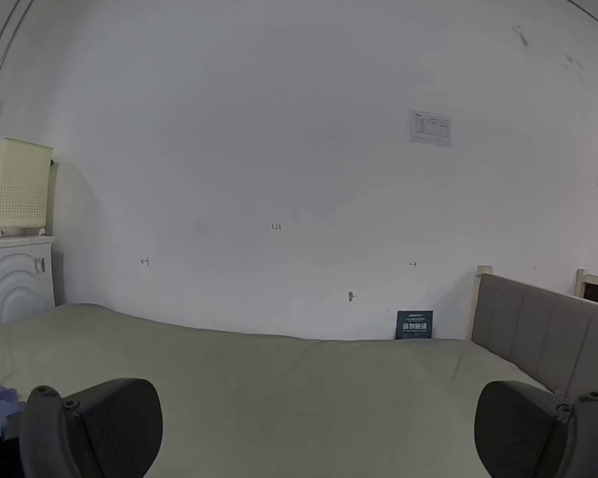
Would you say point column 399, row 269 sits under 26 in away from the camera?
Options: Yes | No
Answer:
No
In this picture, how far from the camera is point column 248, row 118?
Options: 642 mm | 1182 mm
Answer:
1182 mm
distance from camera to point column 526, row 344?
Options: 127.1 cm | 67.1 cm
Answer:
67.1 cm
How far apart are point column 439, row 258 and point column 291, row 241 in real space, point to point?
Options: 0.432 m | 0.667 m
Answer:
0.667 m
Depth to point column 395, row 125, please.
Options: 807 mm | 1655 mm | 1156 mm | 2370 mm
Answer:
1156 mm
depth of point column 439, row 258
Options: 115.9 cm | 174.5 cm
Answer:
115.9 cm
